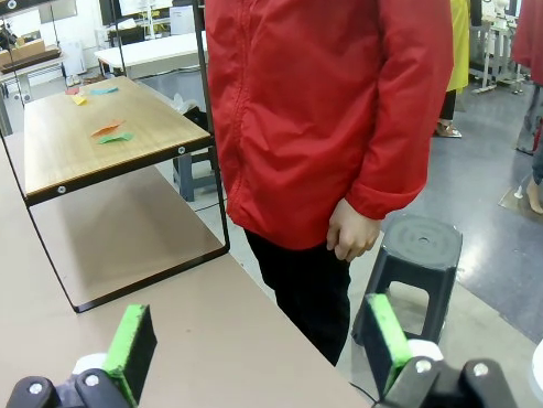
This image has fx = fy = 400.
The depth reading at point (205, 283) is 0.458 m.
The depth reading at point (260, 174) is 0.642 m.
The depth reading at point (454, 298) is 1.459 m.
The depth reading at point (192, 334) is 0.393 m.
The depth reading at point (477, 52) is 4.172 m.
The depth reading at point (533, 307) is 1.346 m.
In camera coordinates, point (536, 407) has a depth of 0.979 m.
